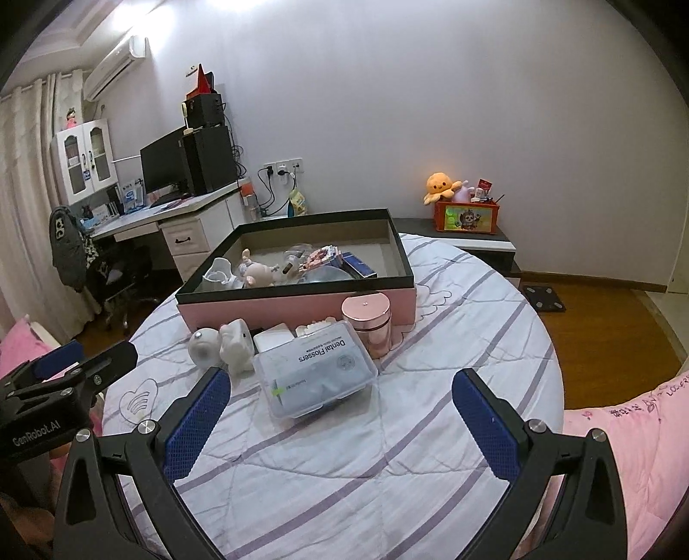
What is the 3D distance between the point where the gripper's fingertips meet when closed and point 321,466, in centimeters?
9.5

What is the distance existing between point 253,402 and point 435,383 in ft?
0.53

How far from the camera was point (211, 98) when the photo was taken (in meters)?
1.05

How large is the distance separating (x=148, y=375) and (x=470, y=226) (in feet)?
4.51

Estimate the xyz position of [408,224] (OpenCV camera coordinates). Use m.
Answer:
(0.378, -0.387, 1.373)

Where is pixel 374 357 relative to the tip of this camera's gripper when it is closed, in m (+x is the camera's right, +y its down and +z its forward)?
(0.033, 0.022, 0.116)

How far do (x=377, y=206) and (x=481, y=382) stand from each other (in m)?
1.48

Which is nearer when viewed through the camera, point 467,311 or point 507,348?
point 507,348

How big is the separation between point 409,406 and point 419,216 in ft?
4.64

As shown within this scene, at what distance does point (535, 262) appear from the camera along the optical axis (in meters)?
1.39

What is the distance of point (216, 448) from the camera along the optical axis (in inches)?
6.92

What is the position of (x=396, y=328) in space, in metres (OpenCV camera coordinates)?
(0.062, 0.035, 0.279)

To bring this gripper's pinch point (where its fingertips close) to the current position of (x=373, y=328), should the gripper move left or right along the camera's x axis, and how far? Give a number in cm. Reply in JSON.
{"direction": "right", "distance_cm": 2.9}

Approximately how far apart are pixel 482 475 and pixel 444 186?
50.44 inches

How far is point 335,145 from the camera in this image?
1.30 m

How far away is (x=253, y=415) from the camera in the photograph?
0.20 m

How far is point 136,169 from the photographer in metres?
1.57

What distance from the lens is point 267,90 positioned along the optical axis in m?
1.15

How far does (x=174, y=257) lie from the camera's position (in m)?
1.27

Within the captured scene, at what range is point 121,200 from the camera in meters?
1.71

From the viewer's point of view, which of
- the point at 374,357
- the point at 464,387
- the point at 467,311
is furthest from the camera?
the point at 467,311

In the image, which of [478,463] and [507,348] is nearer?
[478,463]

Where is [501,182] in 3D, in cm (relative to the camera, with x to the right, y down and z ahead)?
(92.1, -63.9, 120.3)

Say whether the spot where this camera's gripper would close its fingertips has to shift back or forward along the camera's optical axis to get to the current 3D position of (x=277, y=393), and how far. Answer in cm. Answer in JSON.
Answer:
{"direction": "forward", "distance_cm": 6.0}

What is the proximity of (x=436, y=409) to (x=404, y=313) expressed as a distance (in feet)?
0.36

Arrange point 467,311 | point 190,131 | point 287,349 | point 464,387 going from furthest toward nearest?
point 190,131, point 467,311, point 287,349, point 464,387
